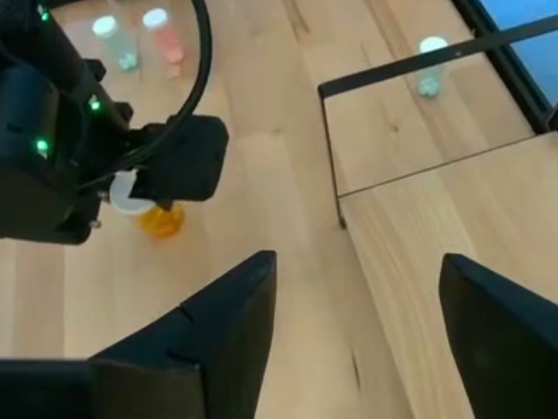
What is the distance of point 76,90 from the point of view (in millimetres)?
277

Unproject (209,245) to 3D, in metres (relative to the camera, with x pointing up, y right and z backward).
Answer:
(-0.034, -0.063, -0.441)

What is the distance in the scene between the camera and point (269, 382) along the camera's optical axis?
14.82 inches

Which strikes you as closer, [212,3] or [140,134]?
[140,134]

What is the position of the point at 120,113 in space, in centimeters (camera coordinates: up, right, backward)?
(6.7, -11.0, -33.0)

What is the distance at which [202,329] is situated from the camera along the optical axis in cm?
6.9

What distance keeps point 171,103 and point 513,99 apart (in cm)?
37.0

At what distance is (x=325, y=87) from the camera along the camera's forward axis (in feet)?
0.87

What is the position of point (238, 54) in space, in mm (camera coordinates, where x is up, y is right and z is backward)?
(183, -47, -545)

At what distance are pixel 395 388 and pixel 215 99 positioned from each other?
34.9cm

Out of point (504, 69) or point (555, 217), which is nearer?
point (555, 217)

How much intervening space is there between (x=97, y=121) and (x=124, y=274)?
188mm

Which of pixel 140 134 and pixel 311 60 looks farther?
pixel 311 60

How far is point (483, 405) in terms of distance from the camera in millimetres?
82

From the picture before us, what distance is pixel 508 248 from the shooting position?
0.34 metres

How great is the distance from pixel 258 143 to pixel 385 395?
26.9 centimetres

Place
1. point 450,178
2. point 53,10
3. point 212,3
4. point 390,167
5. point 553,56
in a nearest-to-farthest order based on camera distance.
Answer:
point 450,178, point 390,167, point 212,3, point 53,10, point 553,56

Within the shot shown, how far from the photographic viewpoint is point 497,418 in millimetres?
76

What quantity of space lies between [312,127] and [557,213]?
0.24 m

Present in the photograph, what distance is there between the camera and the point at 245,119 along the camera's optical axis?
50.0 centimetres

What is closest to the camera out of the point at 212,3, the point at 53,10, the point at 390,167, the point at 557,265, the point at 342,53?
the point at 557,265

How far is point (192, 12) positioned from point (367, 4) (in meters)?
0.22

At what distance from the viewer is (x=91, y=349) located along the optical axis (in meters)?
0.42
